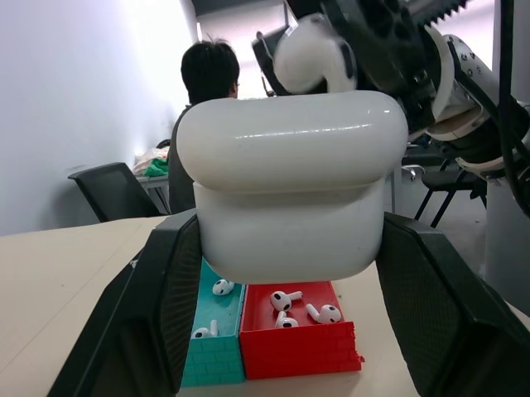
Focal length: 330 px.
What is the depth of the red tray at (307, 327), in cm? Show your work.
True size ~ 7.4 cm
Endpoints: (238, 333), (353, 324)
Size in pixels = sqrt((353 - 238)**2 + (333 - 324)**2) = 115 px
Distance from the camera = focal length * true size / size in pixels = 330 * 7.4 / 115 = 21.2 cm
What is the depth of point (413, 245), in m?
0.074
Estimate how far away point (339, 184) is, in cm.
7.8
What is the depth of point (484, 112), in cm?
23.4
